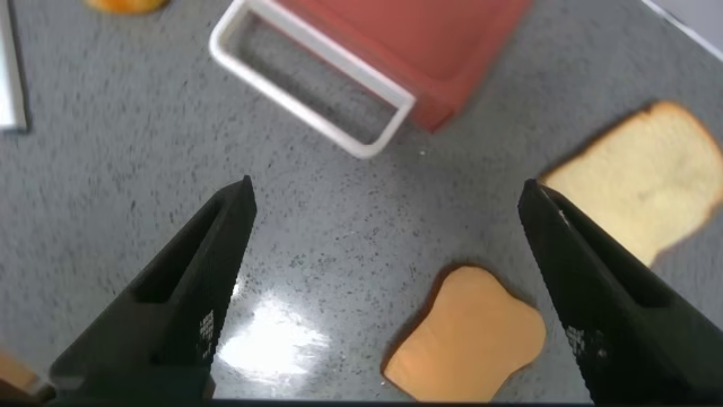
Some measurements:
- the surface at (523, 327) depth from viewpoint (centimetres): 28.8
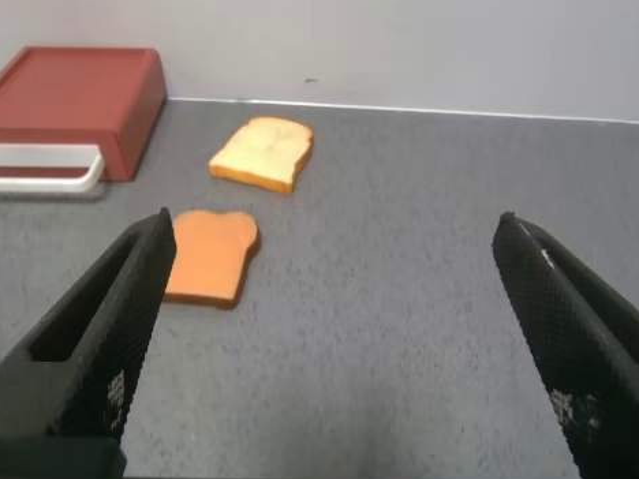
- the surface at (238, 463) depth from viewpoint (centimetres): 33.1
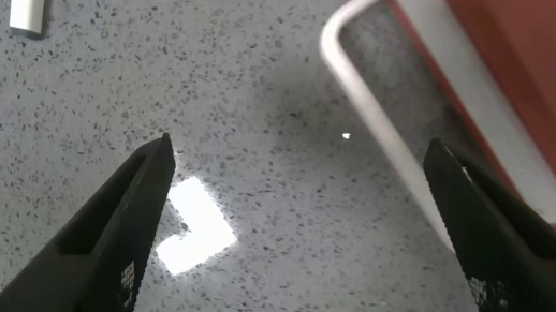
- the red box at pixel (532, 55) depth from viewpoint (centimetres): 13.5
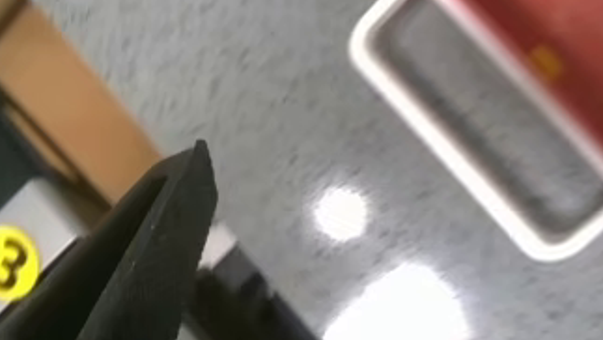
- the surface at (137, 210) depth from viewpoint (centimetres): 11.2
